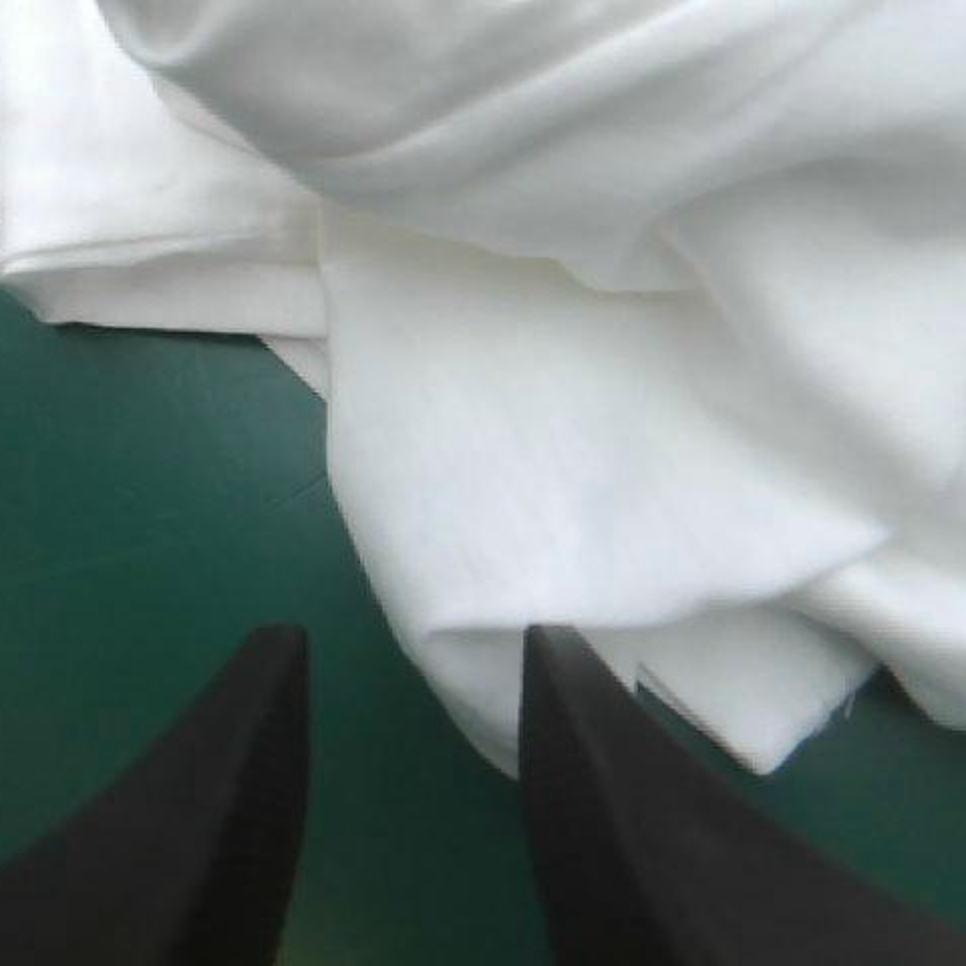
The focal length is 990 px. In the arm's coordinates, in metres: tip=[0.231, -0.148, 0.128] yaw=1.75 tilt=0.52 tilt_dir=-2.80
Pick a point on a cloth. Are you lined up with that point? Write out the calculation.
Cloth: at (669, 353)
Spot straight below the gripper: (443, 668)
Offset right in the image ≈ 0.037 m
Offset up in the image ≈ 0.049 m
Image right, in the arm's axes = (cos(yaw), sin(yaw)) = (cos(1.75), sin(1.75)) = (-0.178, 0.984)
Image up, in the arm's axes = (-sin(yaw), cos(yaw)) = (-0.984, -0.178)
Move = offset right × image right + offset up × image up = 0.037 × (-0.178, 0.984) + 0.049 × (-0.984, -0.178) = (-0.055, 0.028) m
New position = tip + move = (0.231, -0.148) + (-0.055, 0.028) = (0.176, -0.120) m
Distance to move = √((-0.055)² + 0.028²) = 0.062 m
Lined up (within 0.02 m)? 0.062 ≥ 0.02, so no
